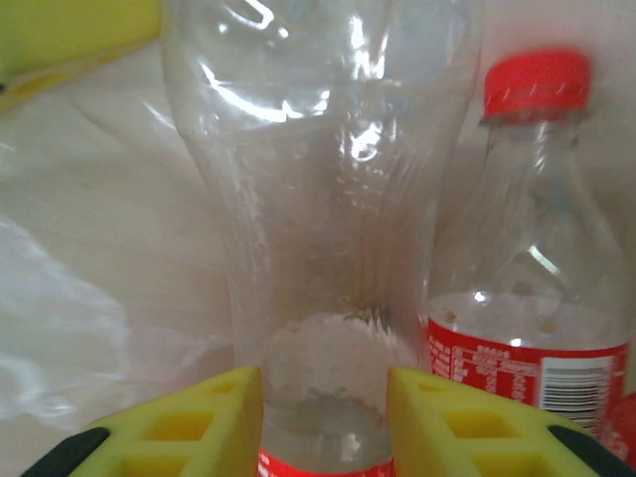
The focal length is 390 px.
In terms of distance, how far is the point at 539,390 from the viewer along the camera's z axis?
0.09 meters

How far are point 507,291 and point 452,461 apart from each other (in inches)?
1.50

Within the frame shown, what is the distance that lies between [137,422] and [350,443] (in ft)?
0.12

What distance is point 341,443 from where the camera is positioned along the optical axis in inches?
2.74

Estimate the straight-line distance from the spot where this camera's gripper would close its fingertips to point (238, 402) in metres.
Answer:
0.03

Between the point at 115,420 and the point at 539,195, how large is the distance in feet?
0.31

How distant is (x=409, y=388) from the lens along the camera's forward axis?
3.04 inches

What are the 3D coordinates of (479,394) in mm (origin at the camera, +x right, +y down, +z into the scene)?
(31, 29, 74)

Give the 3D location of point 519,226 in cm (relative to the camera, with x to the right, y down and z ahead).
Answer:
(4.3, -0.3, 8.2)

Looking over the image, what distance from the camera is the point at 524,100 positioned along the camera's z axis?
78 mm

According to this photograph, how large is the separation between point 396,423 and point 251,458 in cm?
3.1

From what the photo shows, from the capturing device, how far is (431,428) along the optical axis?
0.06 m

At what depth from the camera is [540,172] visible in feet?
0.28

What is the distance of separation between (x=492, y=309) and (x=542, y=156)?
0.117 ft

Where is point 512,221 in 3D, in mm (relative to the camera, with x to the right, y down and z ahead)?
(41, -5, 83)

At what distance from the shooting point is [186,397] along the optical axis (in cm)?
7.4

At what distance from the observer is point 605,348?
0.09m

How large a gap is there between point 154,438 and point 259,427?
2.5 centimetres

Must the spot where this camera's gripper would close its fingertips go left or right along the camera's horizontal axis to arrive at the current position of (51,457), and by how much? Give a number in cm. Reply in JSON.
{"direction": "left", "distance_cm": 4.1}

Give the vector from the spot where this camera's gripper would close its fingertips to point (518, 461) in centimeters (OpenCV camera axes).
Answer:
(2.8, -0.2, -3.5)

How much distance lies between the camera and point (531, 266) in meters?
0.08
